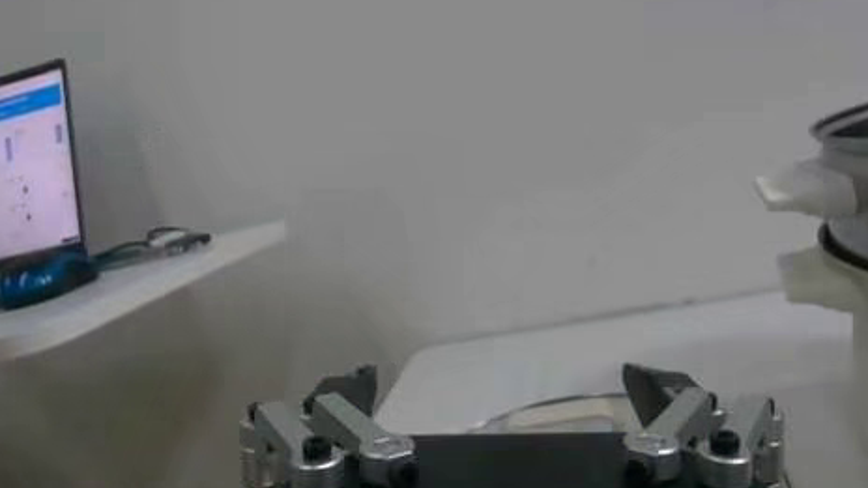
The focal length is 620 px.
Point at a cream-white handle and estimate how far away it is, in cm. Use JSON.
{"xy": [807, 189], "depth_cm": 35.3}
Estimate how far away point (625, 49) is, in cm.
70.4
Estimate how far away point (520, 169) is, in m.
0.761
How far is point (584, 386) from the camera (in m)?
0.609
